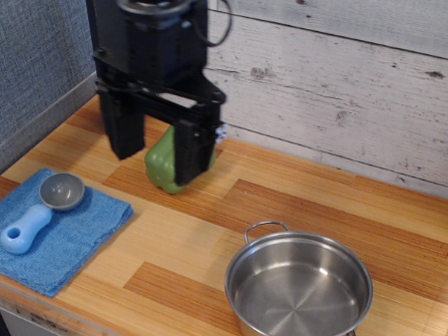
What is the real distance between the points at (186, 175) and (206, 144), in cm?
2.5
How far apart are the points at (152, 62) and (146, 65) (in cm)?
0.6
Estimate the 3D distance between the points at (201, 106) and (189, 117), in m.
0.011
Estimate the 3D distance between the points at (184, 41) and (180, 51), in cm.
0.6
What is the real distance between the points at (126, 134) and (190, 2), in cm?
10.3
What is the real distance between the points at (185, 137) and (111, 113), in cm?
6.3
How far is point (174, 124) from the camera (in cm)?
38.2
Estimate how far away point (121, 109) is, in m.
0.402
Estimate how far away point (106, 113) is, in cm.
40.2
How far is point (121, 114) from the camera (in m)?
0.404
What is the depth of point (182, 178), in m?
0.391
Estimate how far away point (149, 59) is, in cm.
35.8
